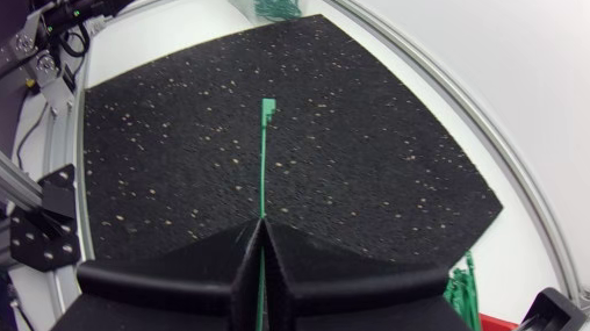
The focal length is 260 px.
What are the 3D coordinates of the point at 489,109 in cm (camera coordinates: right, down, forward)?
(40.6, -10.7, 42.8)

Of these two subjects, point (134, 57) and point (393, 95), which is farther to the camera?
point (134, 57)

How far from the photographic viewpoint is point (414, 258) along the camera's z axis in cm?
30.3

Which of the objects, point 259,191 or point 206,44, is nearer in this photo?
point 259,191

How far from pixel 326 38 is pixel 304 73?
140mm

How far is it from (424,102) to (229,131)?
374 mm

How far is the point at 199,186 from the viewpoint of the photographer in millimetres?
331

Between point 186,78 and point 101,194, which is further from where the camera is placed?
point 186,78

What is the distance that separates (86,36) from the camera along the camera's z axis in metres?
0.327

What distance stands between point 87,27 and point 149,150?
0.560 meters

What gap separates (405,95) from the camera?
45.3 cm

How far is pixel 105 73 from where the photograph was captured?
0.457 m

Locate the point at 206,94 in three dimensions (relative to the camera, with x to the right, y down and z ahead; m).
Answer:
(-0.148, -0.120, 0.416)

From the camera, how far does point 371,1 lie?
584 mm

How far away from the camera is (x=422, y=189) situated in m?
0.355

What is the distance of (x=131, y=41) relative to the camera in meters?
0.528

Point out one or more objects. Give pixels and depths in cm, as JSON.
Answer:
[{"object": "mat", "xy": [162, 132], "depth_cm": 36.9}]

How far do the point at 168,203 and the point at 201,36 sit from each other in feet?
1.364
